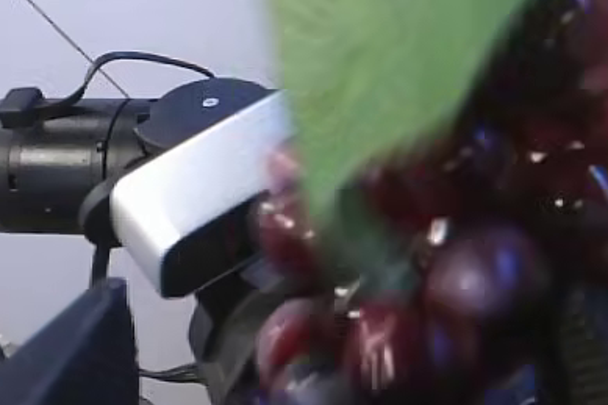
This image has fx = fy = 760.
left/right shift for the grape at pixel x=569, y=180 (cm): right 3.5
